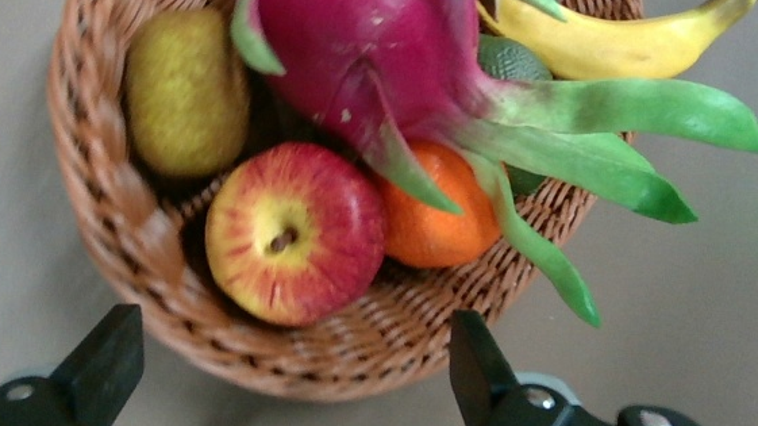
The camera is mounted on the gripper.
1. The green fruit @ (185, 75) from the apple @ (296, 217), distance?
Just about 0.067 meters.
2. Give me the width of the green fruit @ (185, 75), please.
My estimate is 0.046 meters.
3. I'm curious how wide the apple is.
Approximately 0.067 meters.
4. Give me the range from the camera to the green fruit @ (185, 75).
I'd say 0.193 meters.
